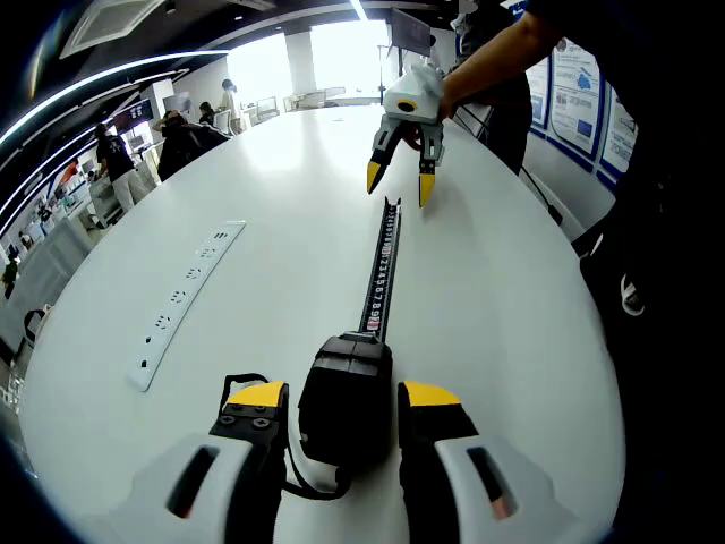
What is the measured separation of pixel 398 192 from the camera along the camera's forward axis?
40.0 centimetres

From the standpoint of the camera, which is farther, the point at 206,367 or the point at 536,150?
the point at 536,150

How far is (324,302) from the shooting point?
9.49 inches

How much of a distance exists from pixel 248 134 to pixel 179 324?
1168 mm

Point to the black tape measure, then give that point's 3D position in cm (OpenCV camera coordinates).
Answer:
(348, 398), at (-0.2, 5.7, 9.9)

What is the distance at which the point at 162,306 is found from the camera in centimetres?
24.1

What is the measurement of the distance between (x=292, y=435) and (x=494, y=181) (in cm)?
58.1

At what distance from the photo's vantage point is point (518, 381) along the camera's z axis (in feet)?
0.538

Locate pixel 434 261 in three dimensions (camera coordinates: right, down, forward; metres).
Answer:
(0.097, -0.015, 0.276)

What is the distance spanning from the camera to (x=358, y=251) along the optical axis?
0.964 feet

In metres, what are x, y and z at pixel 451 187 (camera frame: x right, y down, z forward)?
(0.190, -0.167, 0.415)

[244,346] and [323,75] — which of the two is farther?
[323,75]

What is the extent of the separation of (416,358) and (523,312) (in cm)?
14.1

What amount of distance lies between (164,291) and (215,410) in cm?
20.0

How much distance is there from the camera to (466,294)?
0.785 ft

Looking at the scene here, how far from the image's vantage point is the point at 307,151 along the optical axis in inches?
24.24

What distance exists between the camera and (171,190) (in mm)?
555

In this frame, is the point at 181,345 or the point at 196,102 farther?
the point at 196,102
